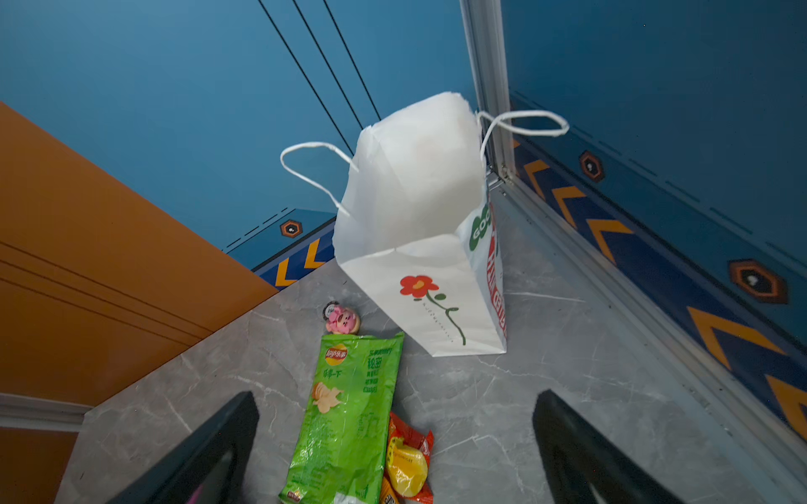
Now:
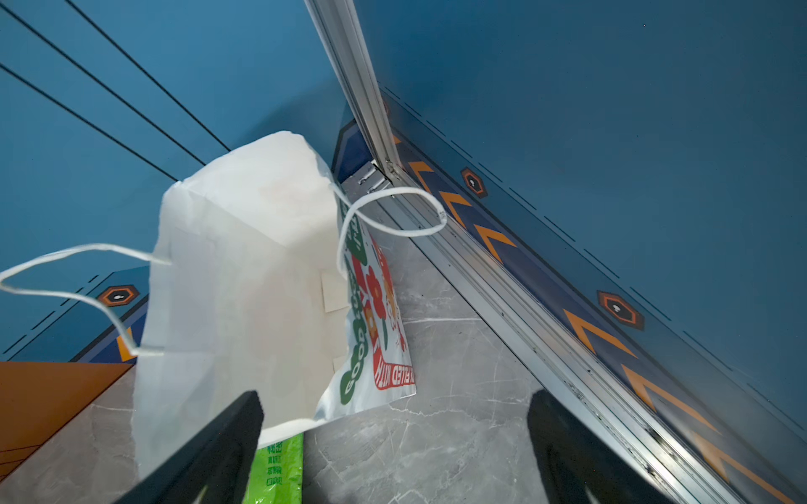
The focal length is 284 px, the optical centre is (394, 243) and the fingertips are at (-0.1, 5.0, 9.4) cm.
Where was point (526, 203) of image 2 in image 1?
[646, 171]
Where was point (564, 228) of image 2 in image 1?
[688, 188]
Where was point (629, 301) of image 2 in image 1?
[767, 263]
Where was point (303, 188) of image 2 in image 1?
[443, 147]
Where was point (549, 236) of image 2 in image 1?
[670, 204]
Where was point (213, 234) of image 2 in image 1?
[377, 170]
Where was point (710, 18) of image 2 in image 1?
out of view
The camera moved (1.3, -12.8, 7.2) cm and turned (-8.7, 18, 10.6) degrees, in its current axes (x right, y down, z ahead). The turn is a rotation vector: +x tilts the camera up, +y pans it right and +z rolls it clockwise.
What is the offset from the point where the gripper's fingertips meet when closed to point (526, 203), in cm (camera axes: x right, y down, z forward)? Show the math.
In image 1: (646, 171)
Lens distortion: small
Without the rotation = (646, 171) rotated by (8.7, -18, -10.6) degrees = (509, 109)
Shift in y = 109 − 203 = -94 px
Pixels from centre = 109 − 243 = -134 px
Depth = (focal length × move down − pixels from centre × move ahead) / shift = (284 × (-12.8) − (-134) × 7.2) / (-94) = (-3635.2 − (-964.8)) / (-94) = -2670.4 / (-94) = 28.4 cm
Right of the camera = (x − centre x) × depth / focal length = (526 − 394) × 28.4 / 284 = 13.2 cm
Down from the camera = (y − centre y) × depth / focal length = (203 − 243) × 28.4 / 284 = -4.0 cm
From the fingertips = (right, down, depth) − fingertips = (13.2, -4.0, 28.4) − (-0.1, 5.0, 9.4) = (13.3, -9.0, 19.0) cm
Between the fingers? no
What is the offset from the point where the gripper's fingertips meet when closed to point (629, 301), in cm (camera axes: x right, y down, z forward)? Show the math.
In image 1: (767, 263)
Lens distortion: small
Without the rotation = (767, 263) rotated by (8.7, -18, -10.6) degrees = (589, 175)
Shift in y = 175 − 301 = -126 px
Pixels from centre = 175 − 243 = -68 px
Depth = (focal length × move down − pixels from centre × move ahead) / shift = (284 × (-12.8) − (-68) × 7.2) / (-126) = (-3635.2 − (-489.6)) / (-126) = -3145.6 / (-126) = 25.0 cm
Right of the camera ≈ 20.9 cm
Down from the camera ≈ 4.8 cm
From the fingertips = (right, down, depth) − fingertips = (20.9, 4.8, 25.0) − (-0.1, 5.0, 9.4) = (21.0, -0.2, 15.6) cm
Between the fingers? no
